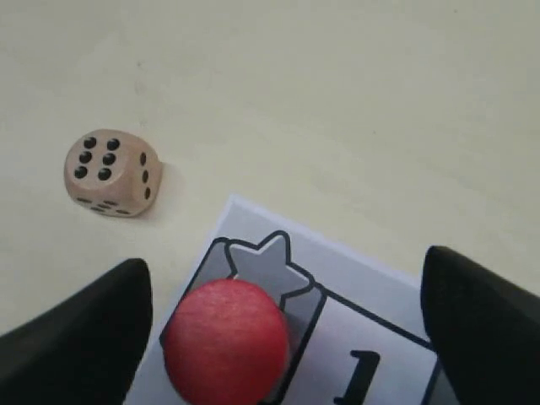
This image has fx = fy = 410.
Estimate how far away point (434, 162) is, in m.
0.184
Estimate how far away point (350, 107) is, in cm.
19.9
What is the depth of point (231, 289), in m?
0.118
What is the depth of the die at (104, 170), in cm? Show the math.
Real span ≈ 3.8 cm
Opposite edges: (65, 161), (158, 184)
Span in the image = √((158 - 65)² + (184 - 161)²) = 96 px
Depth = focal length · real span / span in the image = 410 · 3.8 / 96 = 16.2 cm
